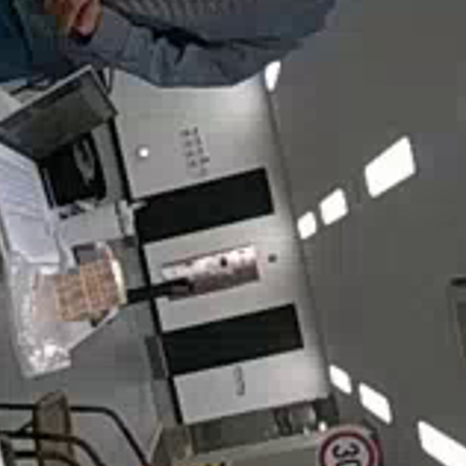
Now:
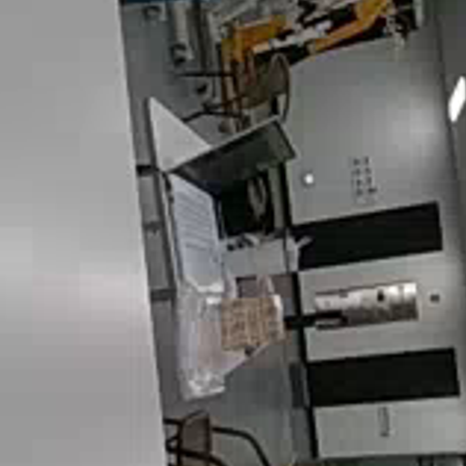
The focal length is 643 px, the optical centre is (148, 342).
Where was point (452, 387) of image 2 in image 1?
[296, 340]
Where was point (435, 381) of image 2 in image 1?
[280, 337]
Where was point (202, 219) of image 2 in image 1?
[25, 186]
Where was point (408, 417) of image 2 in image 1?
[260, 373]
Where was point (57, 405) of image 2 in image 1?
out of view
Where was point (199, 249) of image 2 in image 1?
[25, 217]
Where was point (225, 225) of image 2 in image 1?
[54, 193]
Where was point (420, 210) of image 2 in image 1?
[250, 177]
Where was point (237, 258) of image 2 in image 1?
[71, 226]
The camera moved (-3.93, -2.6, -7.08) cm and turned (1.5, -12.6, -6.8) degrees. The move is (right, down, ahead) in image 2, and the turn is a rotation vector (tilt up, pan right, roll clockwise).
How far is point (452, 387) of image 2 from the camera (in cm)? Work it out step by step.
In image 1: (296, 340)
Lens distortion: small
Without the rotation = (296, 340) rotated by (-1.5, 12.6, 6.8) degrees = (453, 385)
Shift in y = 385 - 387 = -2 px, too small to triangulate
Estimated depth ≈ 785.6 cm
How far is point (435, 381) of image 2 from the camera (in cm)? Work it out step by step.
In image 1: (280, 337)
Lens distortion: small
Without the rotation = (280, 337) rotated by (-1.5, 12.6, 6.8) degrees = (435, 380)
Shift in y = 380 - 381 = -1 px, too small to triangulate
Estimated depth ≈ 790.3 cm
